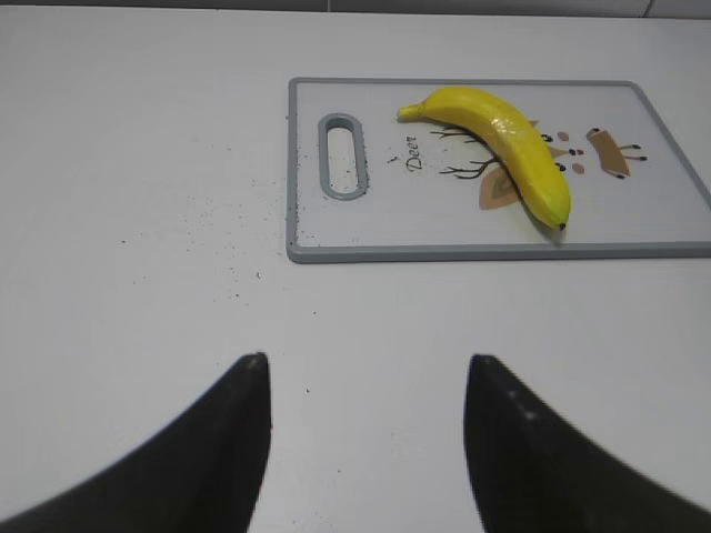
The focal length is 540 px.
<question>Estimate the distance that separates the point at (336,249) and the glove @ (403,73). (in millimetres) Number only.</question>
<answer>Can't see any glove.</answer>
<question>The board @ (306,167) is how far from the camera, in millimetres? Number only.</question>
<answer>471</answer>
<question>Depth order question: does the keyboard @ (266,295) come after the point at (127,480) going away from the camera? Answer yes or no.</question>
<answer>No keyboard in this image.</answer>
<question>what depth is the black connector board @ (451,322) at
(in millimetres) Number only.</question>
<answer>Not in view.</answer>
